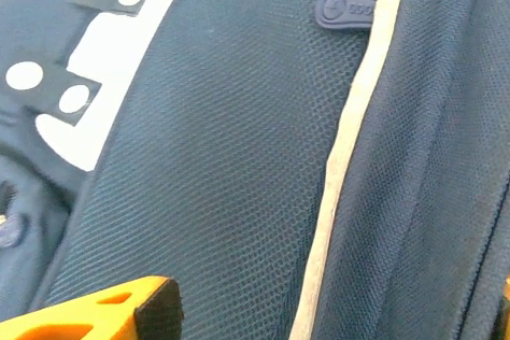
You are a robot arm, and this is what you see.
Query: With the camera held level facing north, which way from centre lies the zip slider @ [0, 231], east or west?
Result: West.
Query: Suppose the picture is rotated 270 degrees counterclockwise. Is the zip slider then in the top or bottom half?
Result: Top.
